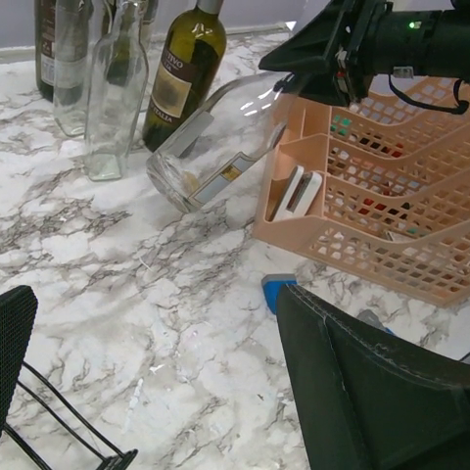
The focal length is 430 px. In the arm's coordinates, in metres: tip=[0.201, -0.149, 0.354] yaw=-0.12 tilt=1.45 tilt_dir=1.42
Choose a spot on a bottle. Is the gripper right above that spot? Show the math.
Bottle: pixel (196, 41)
Where the gripper would land: (81, 435)
Error right in the image ≈ 0.074 m
Error up in the image ≈ 0.397 m
Image right, in the arm's axes = (cos(yaw), sin(yaw)) = (cos(-0.12), sin(-0.12)) = (0.993, -0.120)
Image up, in the arm's axes = (-sin(yaw), cos(yaw)) = (0.120, 0.993)
Move = error right * image right + error up * image up = 0.074 * (0.993, -0.120) + 0.397 * (0.120, 0.993) = (0.121, 0.385) m
New position = tip + move = (0.201, -0.149) + (0.121, 0.385) = (0.322, 0.236) m
Distance to move = sqrt(0.121^2 + 0.385^2) = 0.404 m
Lined up (within 0.02 m)? 0.404 >= 0.02, so no
